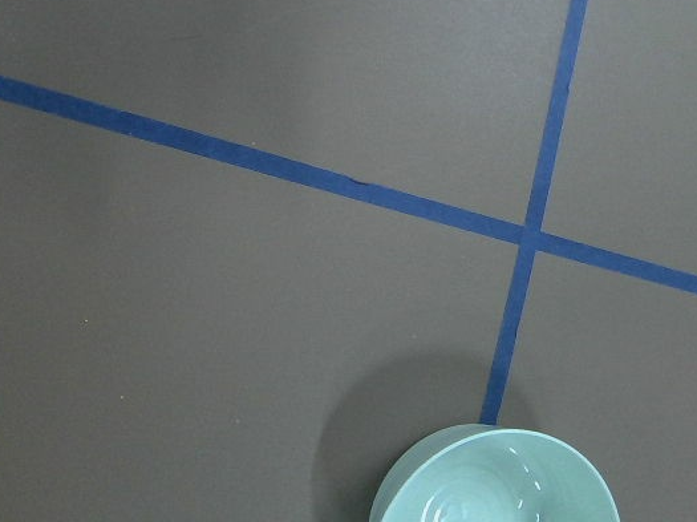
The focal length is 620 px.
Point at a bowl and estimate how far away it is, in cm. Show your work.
Position in the image: (470, 472)
Endpoints: (388, 473), (598, 473)
Apparent size = 598 - 388 = 210 px
Real size ≈ 9.4 cm
Depth = focal length * real size / apparent size = 620 * 9.4 / 210 = 27.8 cm
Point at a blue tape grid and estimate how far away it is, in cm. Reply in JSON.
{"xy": [529, 235], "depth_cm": 32.2}
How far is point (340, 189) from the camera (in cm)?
29.8
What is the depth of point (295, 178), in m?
0.293
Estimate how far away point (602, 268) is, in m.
0.332
